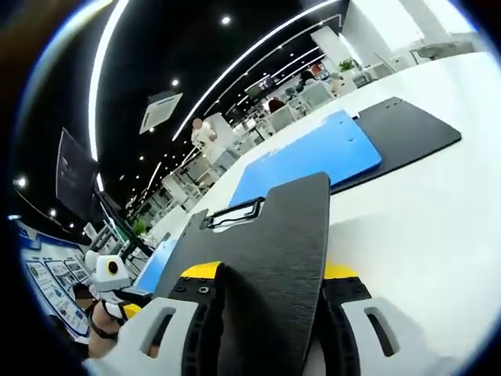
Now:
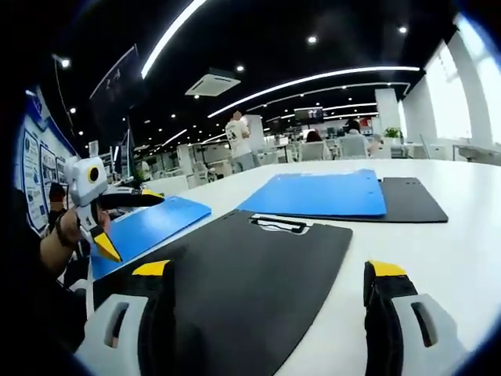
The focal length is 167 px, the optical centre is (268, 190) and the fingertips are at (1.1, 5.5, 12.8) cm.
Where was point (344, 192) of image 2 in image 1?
[321, 153]
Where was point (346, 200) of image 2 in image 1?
[331, 161]
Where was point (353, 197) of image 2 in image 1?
[336, 154]
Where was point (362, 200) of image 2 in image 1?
[348, 153]
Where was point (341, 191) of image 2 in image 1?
[318, 153]
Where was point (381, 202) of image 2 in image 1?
[370, 146]
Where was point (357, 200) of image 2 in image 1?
[342, 155]
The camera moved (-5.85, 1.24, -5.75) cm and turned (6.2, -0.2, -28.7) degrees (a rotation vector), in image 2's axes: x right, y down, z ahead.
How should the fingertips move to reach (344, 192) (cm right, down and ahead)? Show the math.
Match in image 1: (321, 153)
Lens distortion: too large to triangulate
Depth ≈ 33.1 cm
Right of the camera ≈ 16.3 cm
Down from the camera ≈ 0.4 cm
From the fingertips = (right, down, depth) - fingertips = (16.3, 0.4, 33.1) - (1.1, 5.5, 12.8) = (15.2, -5.1, 20.3) cm
Between the fingers? no
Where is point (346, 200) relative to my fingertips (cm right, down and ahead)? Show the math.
Match in image 1: (331, 161)
Lens distortion: too large to triangulate
Depth ≈ 29.5 cm
Right of the camera ≈ 15.2 cm
Down from the camera ≈ 2.0 cm
From the fingertips = (right, down, depth) - fingertips = (15.2, 2.0, 29.5) - (1.1, 5.5, 12.8) = (14.1, -3.5, 16.7) cm
Between the fingers? no
